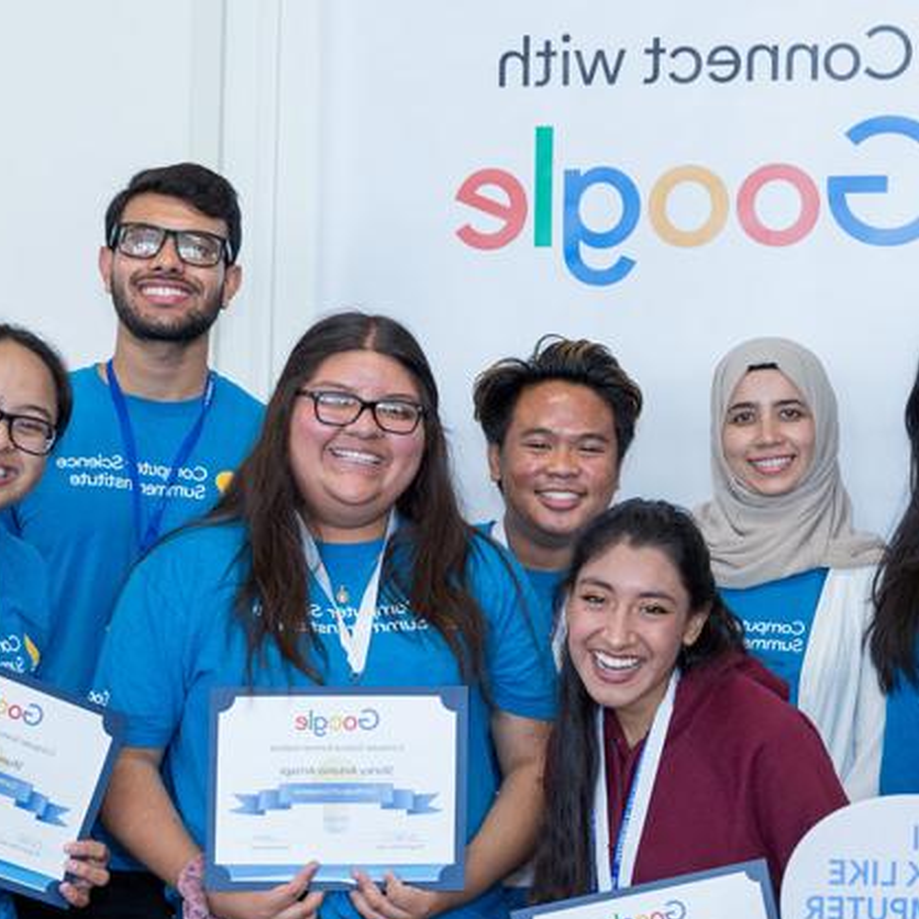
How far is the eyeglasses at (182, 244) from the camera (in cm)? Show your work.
Endpoints: (109, 238), (234, 253)
Real span ≈ 24.7 cm
Span in pixels = √((234 - 109)² + (253 - 238)²) = 126 px
Focal length ≈ 1720 px
Depth = focal length · real span / span in pixels = 1720 · 24.7 / 126 = 337.2 cm
